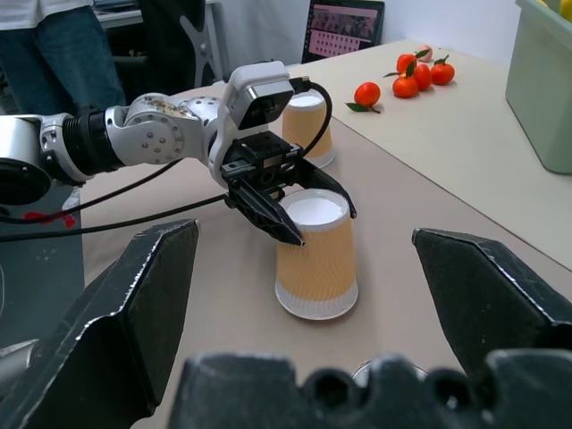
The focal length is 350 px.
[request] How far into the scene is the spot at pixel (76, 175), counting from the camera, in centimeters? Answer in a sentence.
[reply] Relative to the camera, the spot at pixel (76, 175) sits at a depth of 33.3 centimeters.
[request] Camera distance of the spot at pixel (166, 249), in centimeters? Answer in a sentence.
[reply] Looking through the camera, the spot at pixel (166, 249) is about 7.5 centimeters away.
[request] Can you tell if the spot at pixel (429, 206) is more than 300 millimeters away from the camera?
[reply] Yes.
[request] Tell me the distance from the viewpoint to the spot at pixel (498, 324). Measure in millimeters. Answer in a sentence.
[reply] The camera sees the spot at pixel (498, 324) at a depth of 67 millimeters.
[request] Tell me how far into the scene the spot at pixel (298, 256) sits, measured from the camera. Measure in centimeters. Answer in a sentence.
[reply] The distance between the lens and the spot at pixel (298, 256) is 26.8 centimeters.
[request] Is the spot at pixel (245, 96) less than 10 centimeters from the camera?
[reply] No.
